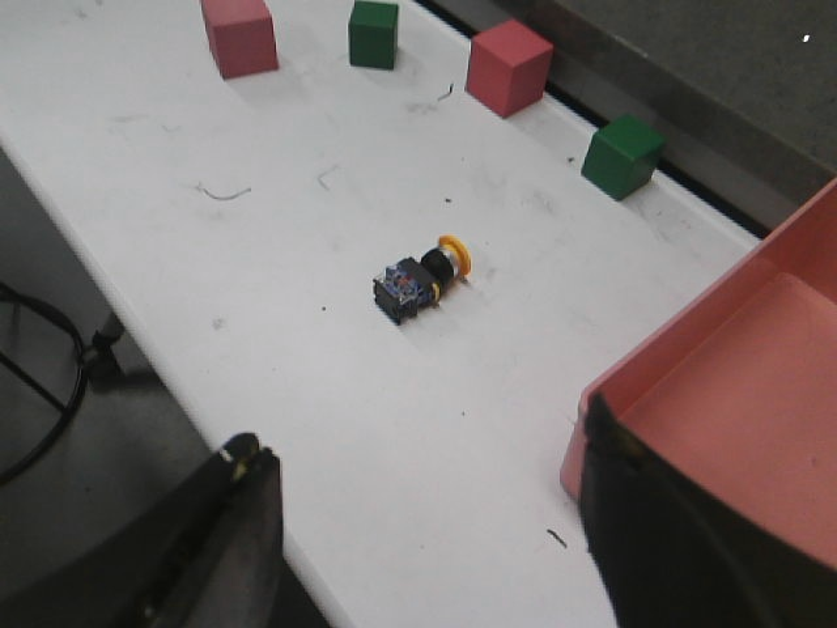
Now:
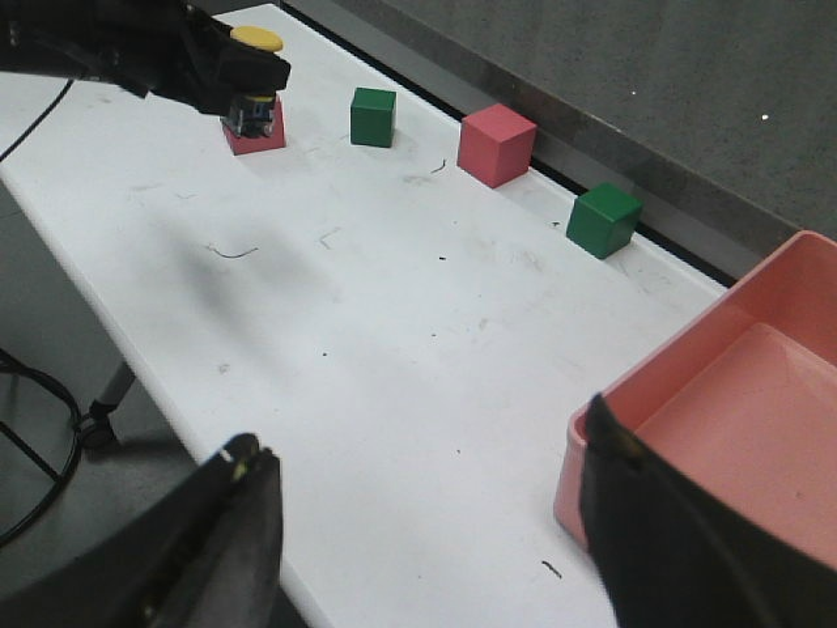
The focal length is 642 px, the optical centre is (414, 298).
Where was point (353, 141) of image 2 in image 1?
[353, 63]
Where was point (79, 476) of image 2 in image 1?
[85, 407]
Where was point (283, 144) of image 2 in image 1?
[275, 66]
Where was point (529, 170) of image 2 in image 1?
[543, 96]
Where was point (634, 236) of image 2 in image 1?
[655, 173]
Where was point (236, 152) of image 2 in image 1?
[225, 76]
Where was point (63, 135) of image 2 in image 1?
[37, 58]
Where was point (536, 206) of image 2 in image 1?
[550, 138]
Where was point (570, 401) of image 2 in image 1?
[583, 359]
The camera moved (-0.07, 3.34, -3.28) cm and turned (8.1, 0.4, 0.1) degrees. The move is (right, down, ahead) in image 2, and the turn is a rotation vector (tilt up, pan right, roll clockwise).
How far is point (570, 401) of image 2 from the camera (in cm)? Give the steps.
In image 1: (583, 359)
Lens distortion: small
With the camera's turn undone = (583, 359) rotated by (-8.1, -0.4, -0.1) degrees = (582, 452)
Disparity in y = 452 − 401 = 51 px
Pixels from centre = 452 − 298 = 154 px
Depth = (focal length × move down − pixels from centre × move ahead) / disparity = (642 × 3.34 − 154 × (-3.28)) / 51 = (2144.28 − (-505.12)) / 51 = 2649.4 / 51 = 51.9 cm
